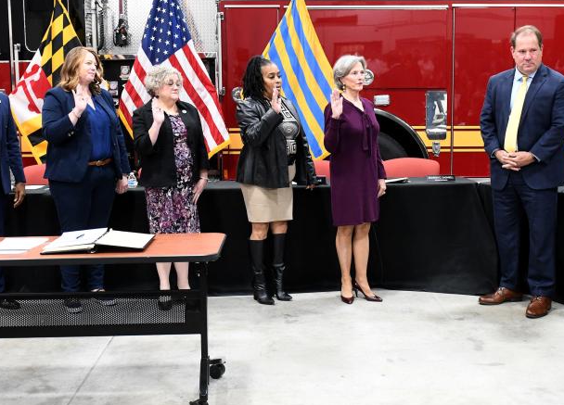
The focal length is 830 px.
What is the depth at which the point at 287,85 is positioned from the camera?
745cm

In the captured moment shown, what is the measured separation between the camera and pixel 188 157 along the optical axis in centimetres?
565

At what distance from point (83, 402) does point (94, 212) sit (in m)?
1.77

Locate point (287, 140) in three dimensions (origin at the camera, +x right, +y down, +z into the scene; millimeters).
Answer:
(38, -453, 6080)

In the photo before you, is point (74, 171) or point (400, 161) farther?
point (400, 161)

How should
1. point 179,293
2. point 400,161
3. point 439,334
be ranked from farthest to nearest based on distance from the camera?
point 400,161, point 439,334, point 179,293

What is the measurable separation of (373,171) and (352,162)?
0.18 meters

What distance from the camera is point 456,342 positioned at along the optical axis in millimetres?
5137

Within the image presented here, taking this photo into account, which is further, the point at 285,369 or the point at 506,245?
the point at 506,245

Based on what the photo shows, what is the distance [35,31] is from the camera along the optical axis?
846cm

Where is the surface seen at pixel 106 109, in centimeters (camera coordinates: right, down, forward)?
(-119, -63, 568)

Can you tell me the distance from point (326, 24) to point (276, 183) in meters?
2.97

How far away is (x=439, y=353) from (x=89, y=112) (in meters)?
2.73

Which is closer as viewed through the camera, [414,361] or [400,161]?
[414,361]

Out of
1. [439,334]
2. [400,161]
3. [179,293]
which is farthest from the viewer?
[400,161]

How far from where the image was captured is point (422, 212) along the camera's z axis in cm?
641

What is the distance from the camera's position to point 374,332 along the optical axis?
17.6 ft

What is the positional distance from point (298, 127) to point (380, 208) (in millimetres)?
935

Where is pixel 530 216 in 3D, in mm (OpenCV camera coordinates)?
(1718, 96, 5735)

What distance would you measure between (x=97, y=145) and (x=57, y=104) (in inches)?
14.9

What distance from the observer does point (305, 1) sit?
8248 mm

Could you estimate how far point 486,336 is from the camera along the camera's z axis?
5.24 meters

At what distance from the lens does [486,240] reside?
248 inches
